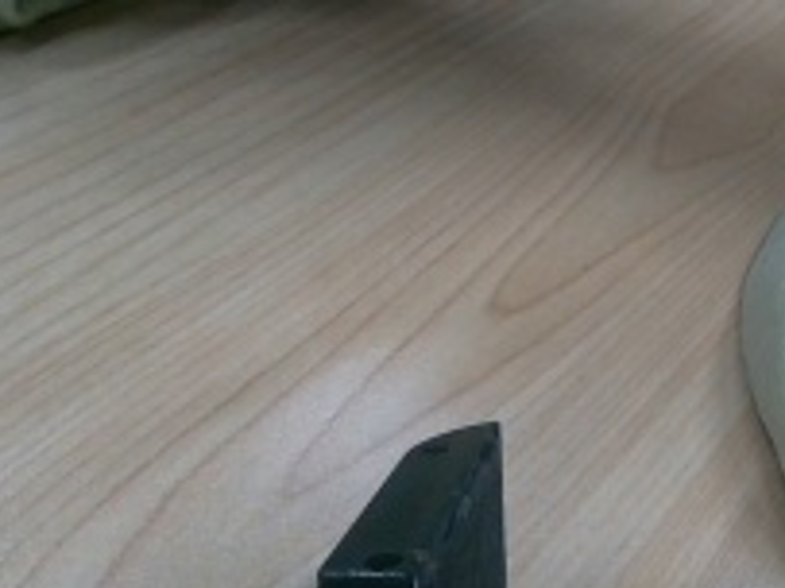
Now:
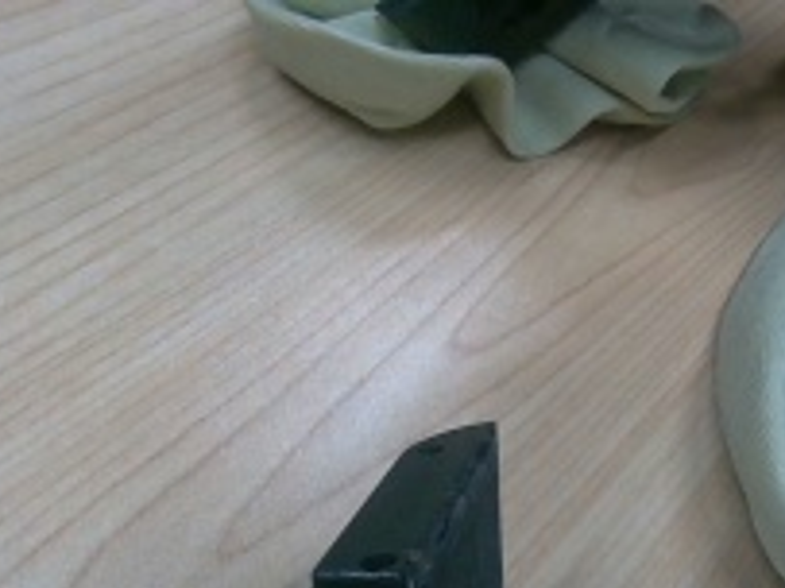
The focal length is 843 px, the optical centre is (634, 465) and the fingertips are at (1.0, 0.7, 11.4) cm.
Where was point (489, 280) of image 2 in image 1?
[523, 247]
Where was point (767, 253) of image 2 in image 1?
out of view
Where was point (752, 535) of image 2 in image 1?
[780, 477]
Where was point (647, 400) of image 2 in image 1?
[678, 355]
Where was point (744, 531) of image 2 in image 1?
[772, 474]
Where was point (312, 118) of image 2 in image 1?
[350, 102]
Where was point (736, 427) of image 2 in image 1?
[762, 379]
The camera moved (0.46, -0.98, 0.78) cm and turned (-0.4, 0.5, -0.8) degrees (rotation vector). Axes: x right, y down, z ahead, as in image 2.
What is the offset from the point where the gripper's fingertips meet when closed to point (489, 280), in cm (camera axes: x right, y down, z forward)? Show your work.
Same point in image 1: (523, 247)
Lens distortion: small
With the camera's turn undone = (523, 247) rotated by (0.4, -0.5, 0.8) degrees = (518, 239)
Shift in y = 239 - 280 = -41 px
Pixels from centre = 239 - 465 = -226 px
Depth = (focal length × move down - pixels from centre × move ahead) / shift = (843 × (-0.98) - (-226) × 0.78) / (-41) = (-826.14 - (-176.28)) / (-41) = -649.86 / (-41) = 15.9 cm
Right of the camera = (x - centre x) × depth / focal length = (489 - 634) × 15.9 / 843 = -2.7 cm
Down from the camera = (y - centre y) × depth / focal length = (280 - 465) × 15.9 / 843 = -3.5 cm
From the fingertips = (right, down, depth) - fingertips = (-2.7, -3.5, 15.9) - (1.0, 0.7, 11.4) = (-3.7, -4.2, 4.5) cm
Would closing now pinch that exact spot? no
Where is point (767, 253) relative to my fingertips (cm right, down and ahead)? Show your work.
Same point in image 1: out of view, so can't triangulate
Estimated depth ≈ 17.0 cm
Right of the camera = (x - centre x) × depth / focal length = (767 - 634) × 17.0 / 843 = 2.7 cm
Down from the camera = (y - centre y) × depth / focal length = (253 - 465) × 17.0 / 843 = -4.3 cm
From the fingertips = (right, down, depth) - fingertips = (2.7, -4.3, 17.0) - (1.0, 0.7, 11.4) = (1.7, -5.0, 5.6) cm
Would closing now pinch that exact spot? no
